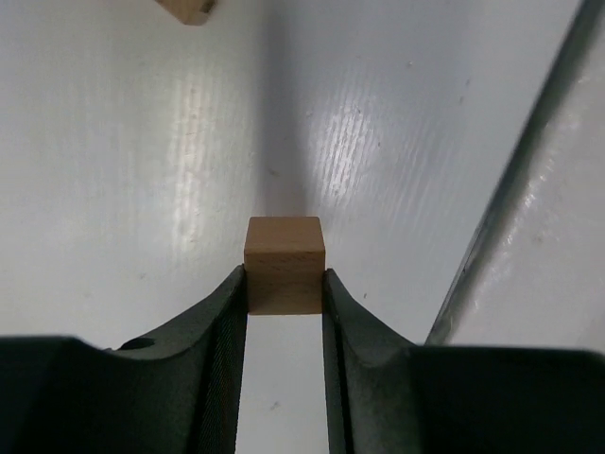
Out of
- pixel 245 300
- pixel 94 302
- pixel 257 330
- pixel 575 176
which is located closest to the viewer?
pixel 257 330

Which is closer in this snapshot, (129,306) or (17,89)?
(17,89)

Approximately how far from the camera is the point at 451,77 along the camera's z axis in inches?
6.02

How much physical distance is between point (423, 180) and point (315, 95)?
6.5 cm

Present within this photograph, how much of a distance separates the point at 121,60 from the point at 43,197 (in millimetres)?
75

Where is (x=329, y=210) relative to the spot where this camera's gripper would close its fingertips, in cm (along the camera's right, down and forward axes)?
(2.0, -2.7, 3.1)

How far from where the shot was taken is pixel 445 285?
0.207m

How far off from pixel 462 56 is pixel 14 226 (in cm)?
21.6

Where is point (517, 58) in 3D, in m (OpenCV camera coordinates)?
(0.089, -0.071, 0.151)

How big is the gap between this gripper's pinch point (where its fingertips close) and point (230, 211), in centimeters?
4.8

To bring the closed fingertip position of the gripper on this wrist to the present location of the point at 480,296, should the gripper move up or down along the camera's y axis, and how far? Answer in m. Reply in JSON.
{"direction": "down", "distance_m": 0.020}

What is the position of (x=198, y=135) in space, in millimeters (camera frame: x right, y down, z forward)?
(-44, -40, 159)

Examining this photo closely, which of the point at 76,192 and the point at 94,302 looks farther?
the point at 94,302

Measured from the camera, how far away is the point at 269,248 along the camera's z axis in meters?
0.134

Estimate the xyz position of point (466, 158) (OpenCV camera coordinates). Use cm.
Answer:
(7.7, -3.3, 17.1)

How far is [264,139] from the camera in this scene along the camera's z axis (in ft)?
0.530

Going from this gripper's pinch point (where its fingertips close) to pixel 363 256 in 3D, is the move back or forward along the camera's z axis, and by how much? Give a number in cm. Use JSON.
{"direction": "forward", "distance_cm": 4.5}

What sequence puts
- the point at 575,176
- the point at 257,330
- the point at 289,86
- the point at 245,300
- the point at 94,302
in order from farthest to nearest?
the point at 94,302 > the point at 575,176 > the point at 289,86 > the point at 245,300 > the point at 257,330

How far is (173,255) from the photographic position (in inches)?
7.40

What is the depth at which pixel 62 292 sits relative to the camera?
19.5cm

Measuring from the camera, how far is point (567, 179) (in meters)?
0.175

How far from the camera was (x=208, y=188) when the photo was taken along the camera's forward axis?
0.561 feet

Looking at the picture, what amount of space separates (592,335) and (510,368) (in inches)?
10.41

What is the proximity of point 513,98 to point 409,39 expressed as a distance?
5.4 centimetres

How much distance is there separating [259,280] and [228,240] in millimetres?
53

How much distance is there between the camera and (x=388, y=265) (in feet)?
0.649

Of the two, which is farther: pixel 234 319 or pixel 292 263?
pixel 292 263
